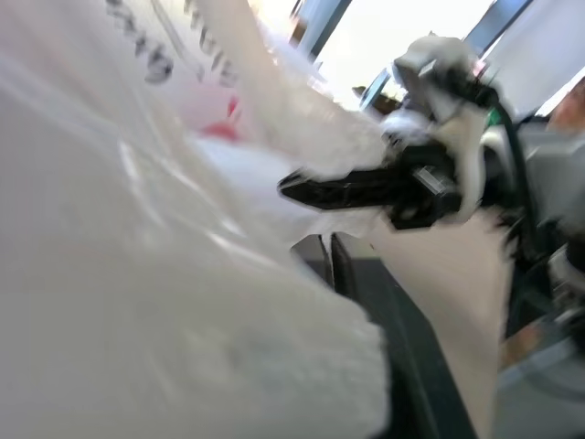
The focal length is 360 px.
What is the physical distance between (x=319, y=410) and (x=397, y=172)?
17.8cm

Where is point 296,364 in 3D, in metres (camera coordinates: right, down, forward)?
(0.001, 0.029, 0.073)

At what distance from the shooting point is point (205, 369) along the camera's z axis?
0.097 metres

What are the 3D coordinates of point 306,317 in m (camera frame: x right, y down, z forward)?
(0.003, 0.021, 0.080)

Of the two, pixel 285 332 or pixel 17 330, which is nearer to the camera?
pixel 285 332

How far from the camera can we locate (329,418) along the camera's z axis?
0.212 ft

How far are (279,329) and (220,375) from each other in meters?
0.020

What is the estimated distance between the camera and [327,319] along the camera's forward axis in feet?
0.247

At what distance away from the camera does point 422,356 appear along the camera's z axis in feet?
0.213

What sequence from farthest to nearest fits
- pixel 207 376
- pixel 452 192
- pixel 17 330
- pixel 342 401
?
pixel 452 192, pixel 17 330, pixel 207 376, pixel 342 401

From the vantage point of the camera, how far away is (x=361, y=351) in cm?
6.8

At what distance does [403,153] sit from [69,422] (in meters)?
0.204

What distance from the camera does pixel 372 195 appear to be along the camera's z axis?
0.223 meters

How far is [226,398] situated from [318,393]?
0.024m

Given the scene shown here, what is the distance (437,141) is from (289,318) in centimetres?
18.0

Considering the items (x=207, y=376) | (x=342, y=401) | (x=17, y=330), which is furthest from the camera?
(x=17, y=330)

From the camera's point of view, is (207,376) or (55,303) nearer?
(207,376)

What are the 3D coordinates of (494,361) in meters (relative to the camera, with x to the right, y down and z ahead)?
(0.170, 0.118, 0.304)

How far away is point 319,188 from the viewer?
0.221 metres

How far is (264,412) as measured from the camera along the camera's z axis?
69 millimetres

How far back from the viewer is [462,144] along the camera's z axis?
0.218 meters

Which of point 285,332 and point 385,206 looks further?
point 385,206

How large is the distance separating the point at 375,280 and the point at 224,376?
0.141ft
